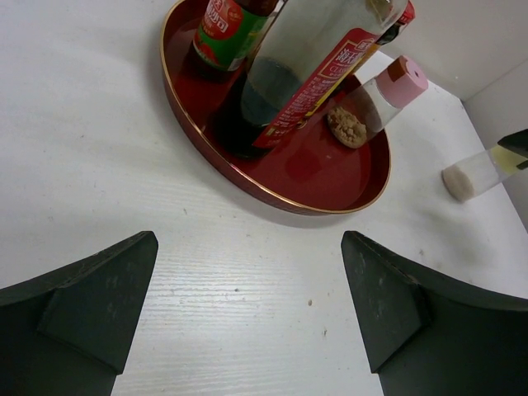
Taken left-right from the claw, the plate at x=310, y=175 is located 2.4 inches right.
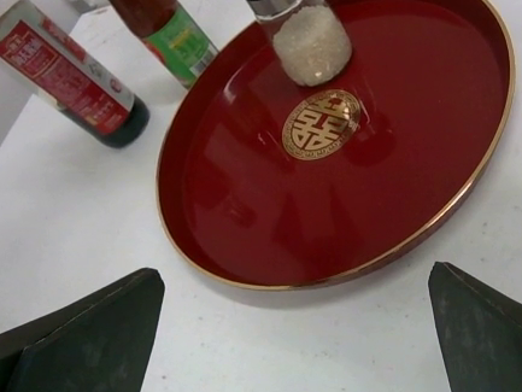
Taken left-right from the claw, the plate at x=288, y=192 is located 0.4 inches left.
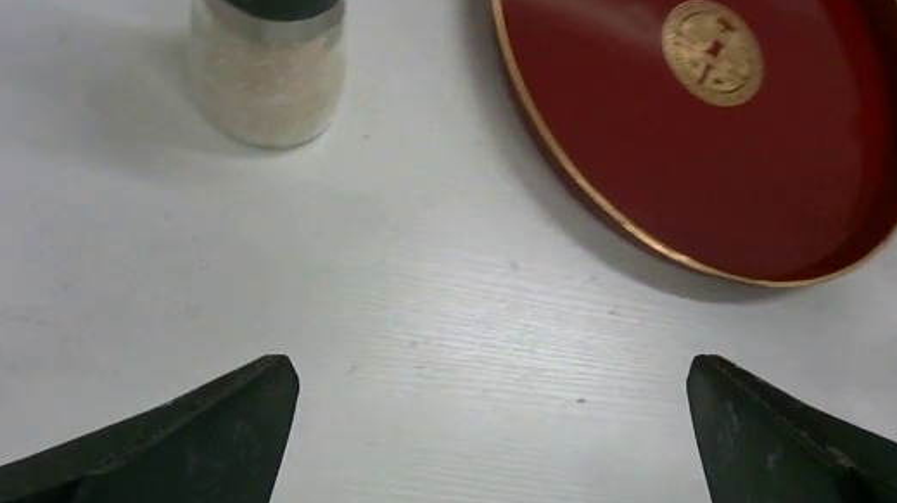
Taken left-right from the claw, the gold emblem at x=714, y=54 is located 5.1 inches right.
